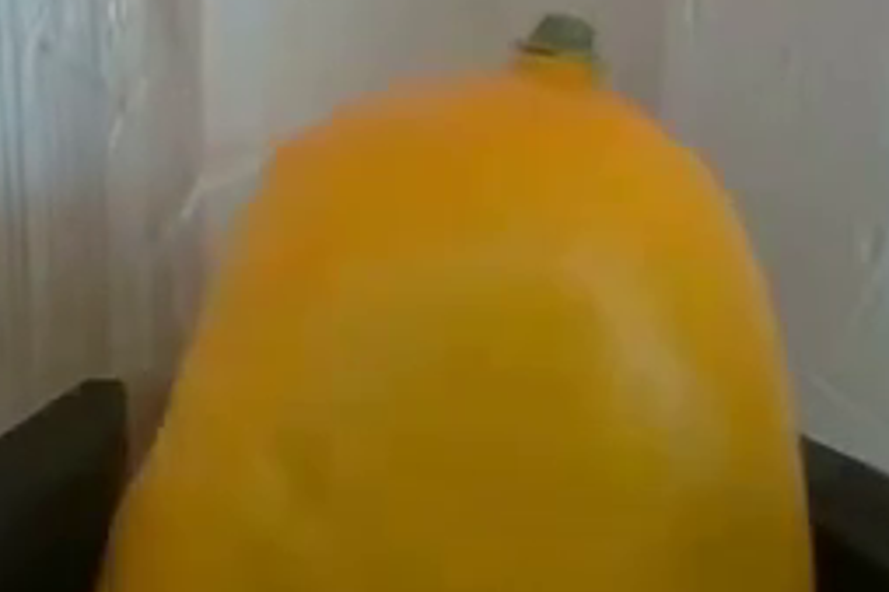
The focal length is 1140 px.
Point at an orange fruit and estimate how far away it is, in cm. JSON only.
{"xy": [453, 478], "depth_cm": 7.0}
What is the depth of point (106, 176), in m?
0.109
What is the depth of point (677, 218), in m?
0.076
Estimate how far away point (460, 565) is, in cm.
6.9
